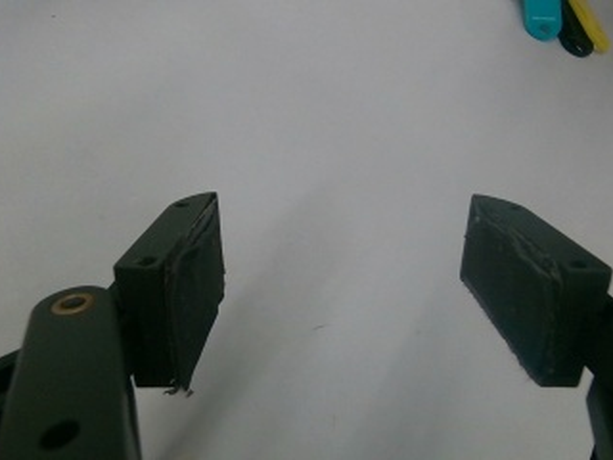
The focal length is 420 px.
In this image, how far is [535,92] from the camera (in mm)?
221

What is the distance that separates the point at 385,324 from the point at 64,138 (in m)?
0.14

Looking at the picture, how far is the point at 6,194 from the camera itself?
14.5cm

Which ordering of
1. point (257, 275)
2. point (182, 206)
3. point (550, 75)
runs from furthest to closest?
point (550, 75)
point (257, 275)
point (182, 206)

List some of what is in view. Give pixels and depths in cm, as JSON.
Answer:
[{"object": "tags", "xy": [562, 20], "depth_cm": 24.5}]

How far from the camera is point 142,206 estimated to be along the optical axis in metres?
0.15

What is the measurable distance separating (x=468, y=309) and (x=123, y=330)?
0.433 ft

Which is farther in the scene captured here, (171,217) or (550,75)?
(550,75)

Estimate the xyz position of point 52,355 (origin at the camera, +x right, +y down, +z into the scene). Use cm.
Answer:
(-3.7, 1.8, 6.2)

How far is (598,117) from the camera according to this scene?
0.22 m

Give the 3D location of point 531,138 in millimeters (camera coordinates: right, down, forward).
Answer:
(114, -46, 207)

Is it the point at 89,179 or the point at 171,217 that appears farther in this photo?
the point at 89,179

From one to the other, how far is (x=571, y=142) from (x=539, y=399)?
0.441 feet

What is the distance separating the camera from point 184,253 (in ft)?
0.27

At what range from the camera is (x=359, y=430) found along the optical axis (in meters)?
0.14

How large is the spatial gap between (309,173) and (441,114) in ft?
0.26

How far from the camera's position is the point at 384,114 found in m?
0.19

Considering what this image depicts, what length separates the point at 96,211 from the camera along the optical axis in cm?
14.8
